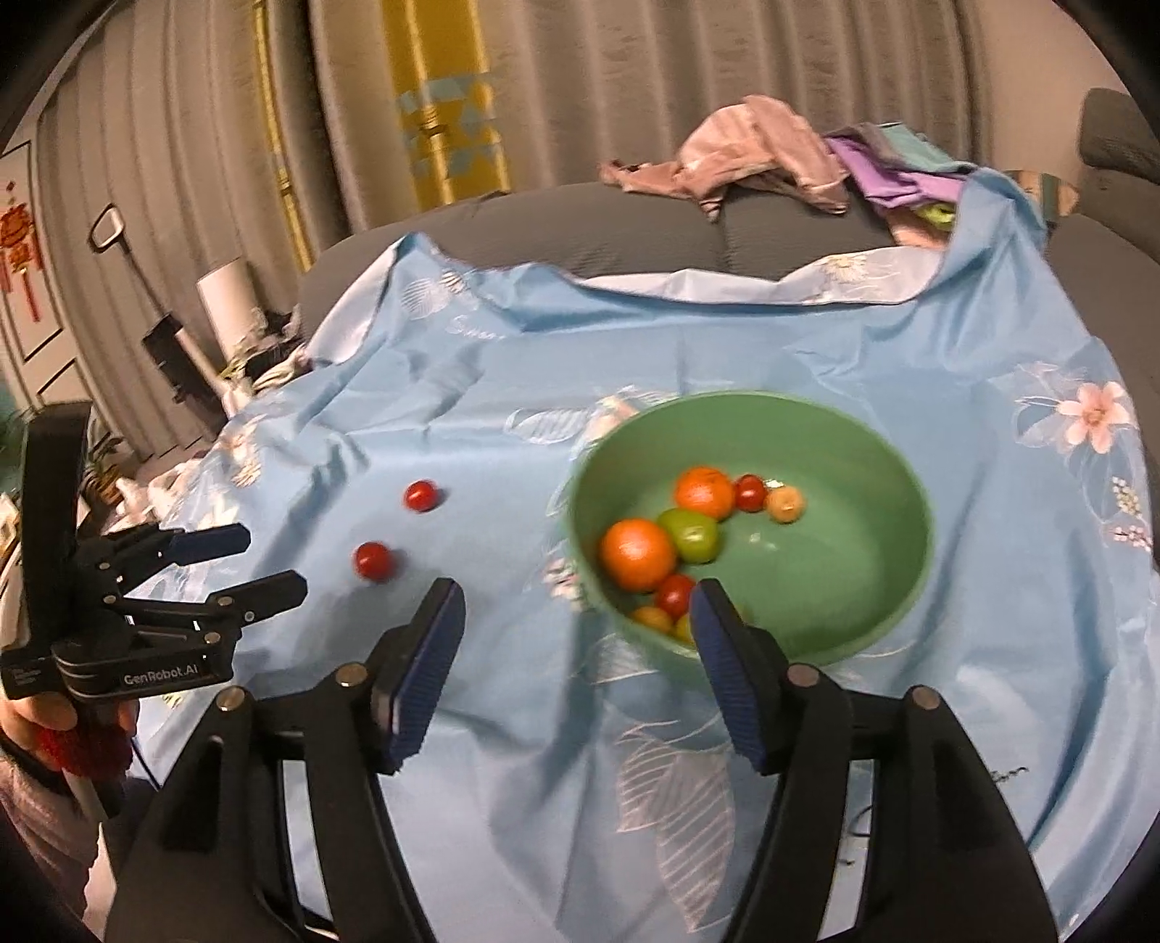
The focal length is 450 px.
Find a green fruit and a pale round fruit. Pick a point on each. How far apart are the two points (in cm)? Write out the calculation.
Green fruit: at (689, 535), depth ≈ 26.7 cm
Pale round fruit: at (785, 503), depth ≈ 28.2 cm
Difference across the image ≈ 7.5 cm
Depth difference = 28.2 - 26.7 = 1.5 cm
Straight-line distance = √(difference across the image² + depth difference²) = √(7.5² + 1.5²) = 7.6 cm
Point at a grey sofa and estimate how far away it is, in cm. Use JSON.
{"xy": [552, 225], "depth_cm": 57.9}
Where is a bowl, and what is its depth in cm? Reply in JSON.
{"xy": [856, 603], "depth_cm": 22.6}
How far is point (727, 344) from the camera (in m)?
0.497
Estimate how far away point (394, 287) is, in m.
0.609
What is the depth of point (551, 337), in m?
0.590
